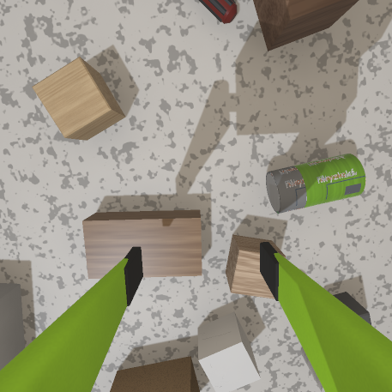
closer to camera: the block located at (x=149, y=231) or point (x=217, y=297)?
Pretty sure it's the block located at (x=149, y=231).
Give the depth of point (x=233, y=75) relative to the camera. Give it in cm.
The camera is 19.2 cm from point (x=233, y=75).
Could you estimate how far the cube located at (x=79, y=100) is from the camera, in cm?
It's roughly 16.0 cm from the lens.
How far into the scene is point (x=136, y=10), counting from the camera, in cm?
Its depth is about 18.5 cm.
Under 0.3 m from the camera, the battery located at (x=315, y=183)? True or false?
True.
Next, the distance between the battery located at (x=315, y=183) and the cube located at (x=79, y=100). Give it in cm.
Around 16.6 cm, point to point.
